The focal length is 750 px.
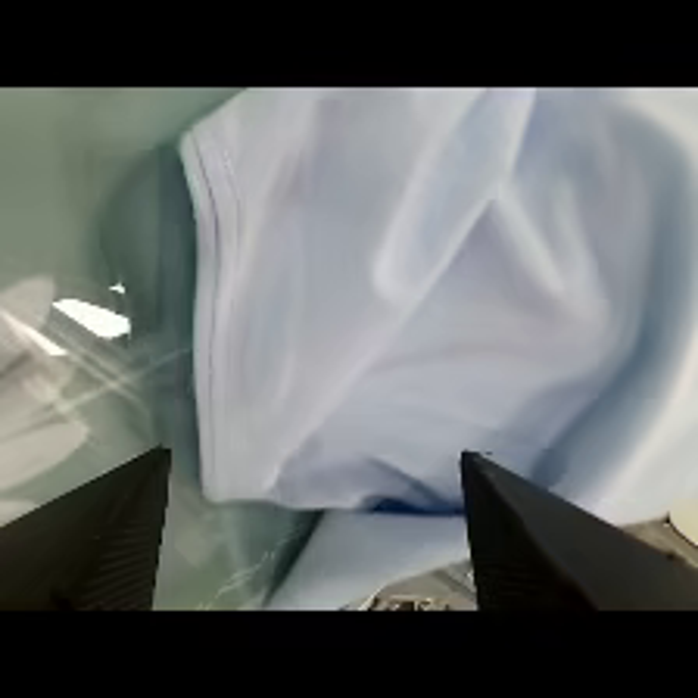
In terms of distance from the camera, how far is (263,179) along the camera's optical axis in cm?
19.3

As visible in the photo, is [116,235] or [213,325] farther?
[213,325]

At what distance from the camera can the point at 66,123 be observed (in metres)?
0.145

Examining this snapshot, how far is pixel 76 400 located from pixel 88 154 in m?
0.057

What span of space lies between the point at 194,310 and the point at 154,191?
3.6cm

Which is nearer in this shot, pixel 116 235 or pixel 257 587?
pixel 116 235

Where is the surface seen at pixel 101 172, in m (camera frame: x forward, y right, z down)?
(0.155, -0.046, -0.039)

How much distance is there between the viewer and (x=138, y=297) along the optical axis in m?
0.177

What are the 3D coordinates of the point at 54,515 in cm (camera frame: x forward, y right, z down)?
(9.0, -3.3, 1.9)

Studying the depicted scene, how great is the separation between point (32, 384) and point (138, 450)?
43mm

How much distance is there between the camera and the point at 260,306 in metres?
0.217

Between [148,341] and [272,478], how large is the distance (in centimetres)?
9.3

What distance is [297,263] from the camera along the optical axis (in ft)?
0.724

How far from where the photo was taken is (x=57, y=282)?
157 mm

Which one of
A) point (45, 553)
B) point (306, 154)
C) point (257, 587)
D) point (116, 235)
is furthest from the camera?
point (257, 587)

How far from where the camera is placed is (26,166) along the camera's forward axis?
141 mm

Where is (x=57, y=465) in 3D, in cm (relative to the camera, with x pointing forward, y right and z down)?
(17.8, -6.4, 2.5)

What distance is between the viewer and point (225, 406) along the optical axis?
0.224 m

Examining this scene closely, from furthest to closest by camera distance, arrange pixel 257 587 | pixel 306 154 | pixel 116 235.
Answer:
pixel 257 587
pixel 306 154
pixel 116 235

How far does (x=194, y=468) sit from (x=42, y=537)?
0.463 ft

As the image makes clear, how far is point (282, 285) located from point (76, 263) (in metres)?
0.073

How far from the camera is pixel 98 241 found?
161mm

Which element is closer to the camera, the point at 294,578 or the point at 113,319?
the point at 113,319
